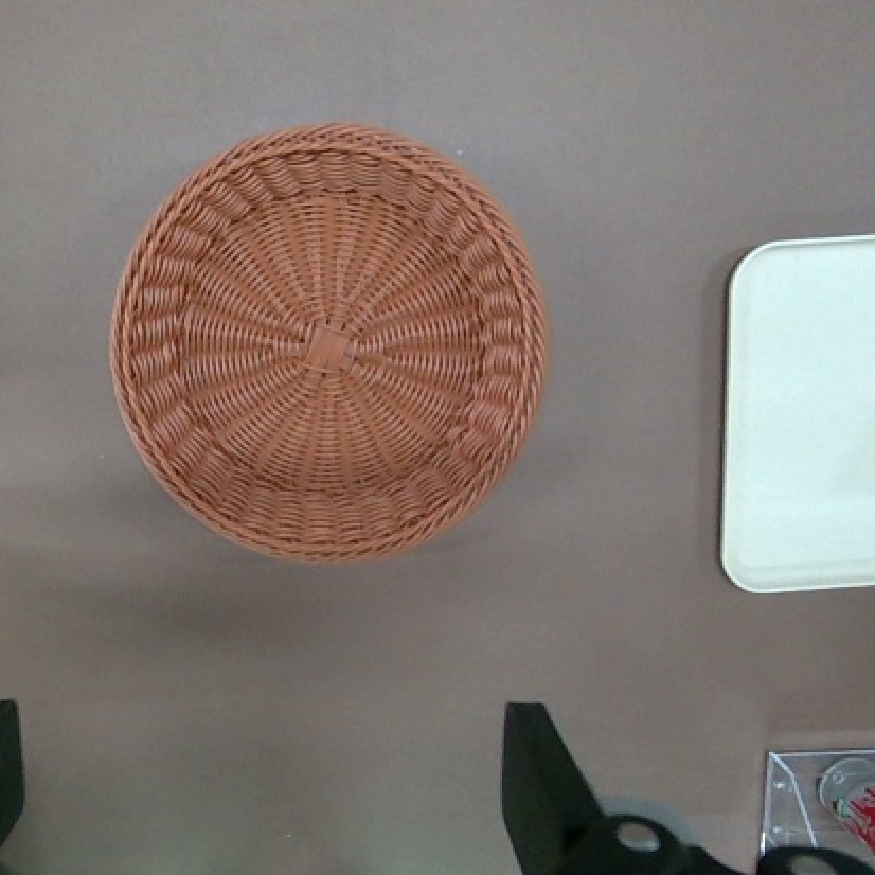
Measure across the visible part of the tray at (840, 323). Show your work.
Actual span: about 26.4 cm
Opposite edges: (861, 238), (861, 583)
Apparent span = 583 - 238 = 345 px
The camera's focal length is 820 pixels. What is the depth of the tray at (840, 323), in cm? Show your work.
Depth = focal length * actual span / apparent span = 820 * 26.4 / 345 = 62.7 cm
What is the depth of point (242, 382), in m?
0.60
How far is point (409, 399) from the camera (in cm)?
59.8
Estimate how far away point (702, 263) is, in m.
0.59
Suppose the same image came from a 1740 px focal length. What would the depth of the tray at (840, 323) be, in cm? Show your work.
Depth = focal length * actual span / apparent span = 1740 * 26.4 / 345 = 133.1 cm
